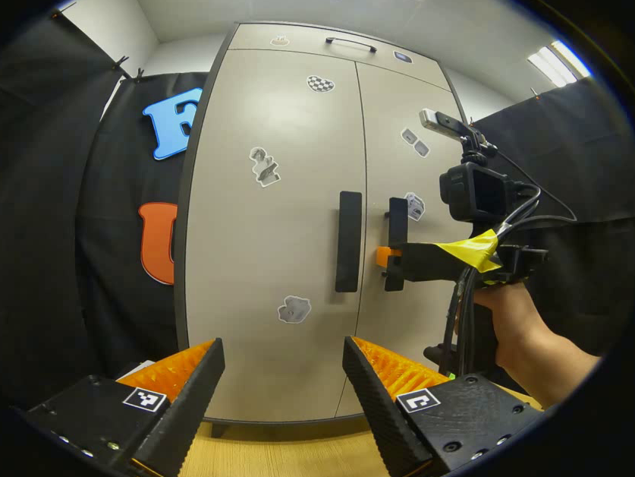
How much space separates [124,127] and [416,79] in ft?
3.016

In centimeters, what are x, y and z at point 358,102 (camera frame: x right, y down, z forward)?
(7.3, -25.2, 33.6)

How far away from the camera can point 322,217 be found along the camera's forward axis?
1.043ft

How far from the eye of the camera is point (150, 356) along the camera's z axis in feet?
1.944

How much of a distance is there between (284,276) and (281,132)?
0.222 m

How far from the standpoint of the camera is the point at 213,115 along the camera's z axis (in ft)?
0.915

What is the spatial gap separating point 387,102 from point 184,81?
2.703ft

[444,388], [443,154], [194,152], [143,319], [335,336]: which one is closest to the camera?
[444,388]

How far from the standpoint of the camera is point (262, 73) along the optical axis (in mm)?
299

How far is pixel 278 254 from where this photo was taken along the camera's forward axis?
0.999 feet

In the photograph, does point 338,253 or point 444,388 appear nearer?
point 444,388

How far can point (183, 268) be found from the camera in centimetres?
26.9

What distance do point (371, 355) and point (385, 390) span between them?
1.52 inches

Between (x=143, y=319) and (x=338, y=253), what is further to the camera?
(x=143, y=319)

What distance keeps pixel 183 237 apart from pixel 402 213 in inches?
11.17

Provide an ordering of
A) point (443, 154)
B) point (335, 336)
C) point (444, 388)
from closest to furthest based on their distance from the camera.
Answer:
point (444, 388), point (335, 336), point (443, 154)

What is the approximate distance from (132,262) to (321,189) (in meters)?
0.659

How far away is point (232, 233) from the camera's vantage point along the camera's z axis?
0.290m

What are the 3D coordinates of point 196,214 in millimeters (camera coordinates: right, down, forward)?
(-152, -34, 276)

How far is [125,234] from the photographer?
58.5cm

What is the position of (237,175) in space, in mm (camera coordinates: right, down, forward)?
(-101, -93, 291)

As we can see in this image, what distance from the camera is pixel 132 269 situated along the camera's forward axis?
59.1cm

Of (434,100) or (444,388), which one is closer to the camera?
(444,388)
